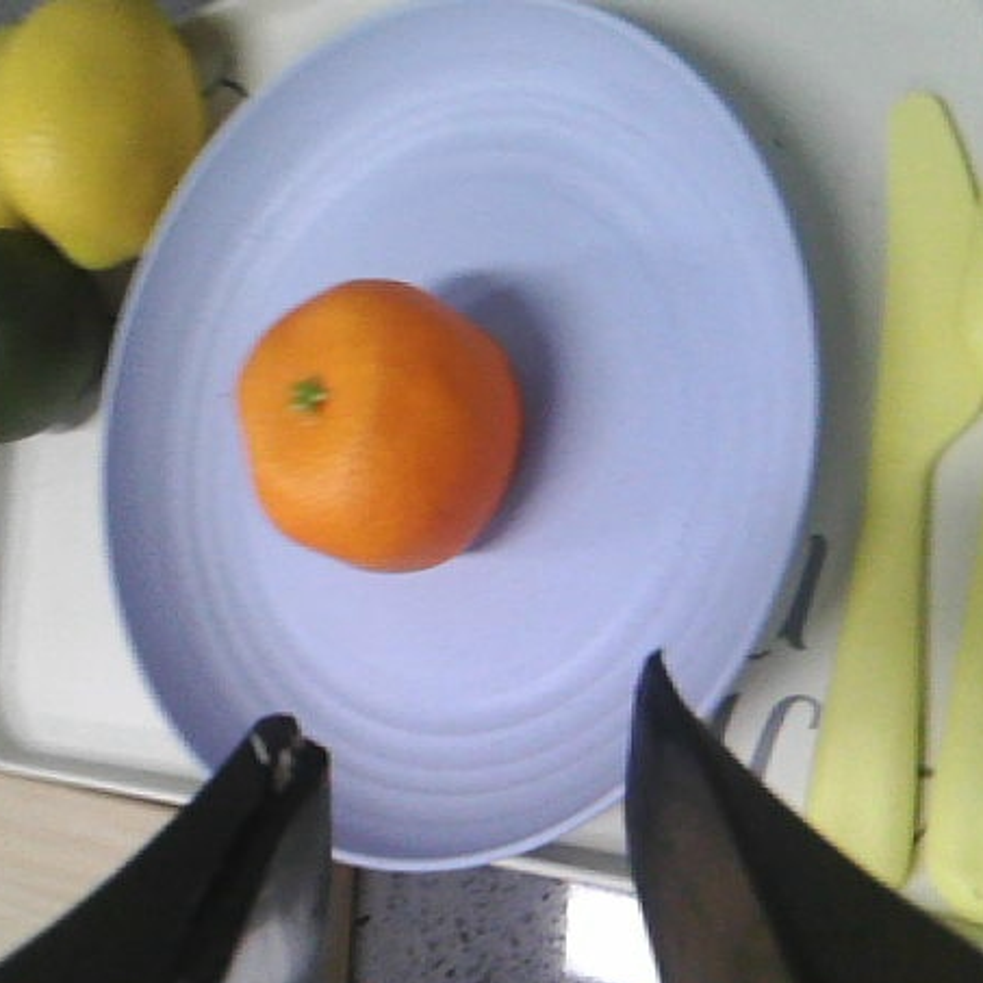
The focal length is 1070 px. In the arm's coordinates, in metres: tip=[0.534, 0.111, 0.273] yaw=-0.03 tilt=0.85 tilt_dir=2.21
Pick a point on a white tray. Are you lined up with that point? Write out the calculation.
White tray: at (57, 704)
Going straight down, the gripper lands at: (848, 785)
Offset right in the picture ≈ -0.268 m
Offset up in the picture ≈ 0.032 m
Picture right, in the arm's axes = (cos(yaw), sin(yaw)) = (cos(-0.03), sin(-0.03)) = (1.000, -0.030)
Picture up, in the arm's axes = (-sin(yaw), cos(yaw)) = (0.030, 1.000)
Move = offset right × picture right + offset up × picture up = -0.268 × (1.000, -0.030) + 0.032 × (0.030, 1.000) = (-0.267, 0.040) m
Target = tip + move = (0.534, 0.111) + (-0.267, 0.040) = (0.267, 0.151) m
Distance to move = √((-0.267)² + 0.040²) = 0.270 m
Lined up (within 0.02 m)? 0.270 ≥ 0.02, so no
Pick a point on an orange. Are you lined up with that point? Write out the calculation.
Orange: at (380, 406)
Going straight down, the gripper lands at: (848, 785)
Offset right in the picture ≈ -0.071 m
Offset up in the picture ≈ 0.081 m
Picture right, in the arm's axes = (cos(yaw), sin(yaw)) = (cos(-0.03), sin(-0.03)) = (1.000, -0.030)
Picture up, in the arm's axes = (-sin(yaw), cos(yaw)) = (0.030, 1.000)
Move = offset right × picture right + offset up × picture up = -0.071 × (1.000, -0.030) + 0.081 × (0.030, 1.000) = (-0.069, 0.083) m
Target = tip + move = (0.534, 0.111) + (-0.069, 0.083) = (0.465, 0.194) m
Distance to move = √((-0.069)² + 0.083²) = 0.108 m
Lined up (within 0.02 m)? 0.108 ≥ 0.02, so no
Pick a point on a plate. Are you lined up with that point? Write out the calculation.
Plate: at (521, 157)
Going straight down, the gripper lands at: (848, 785)
Offset right in the picture ≈ -0.065 m
Offset up in the picture ≈ 0.166 m
Picture right, in the arm's axes = (cos(yaw), sin(yaw)) = (cos(-0.03), sin(-0.03)) = (1.000, -0.030)
Picture up, in the arm's axes = (-sin(yaw), cos(yaw)) = (0.030, 1.000)
Move = offset right × picture right + offset up × picture up = -0.065 × (1.000, -0.030) + 0.166 × (0.030, 1.000) = (-0.060, 0.168) m
Target = tip + move = (0.534, 0.111) + (-0.060, 0.168) = (0.474, 0.279) m
Distance to move = √((-0.060)² + 0.168²) = 0.178 m
Lined up (within 0.02 m)? 0.178 ≥ 0.02, so no
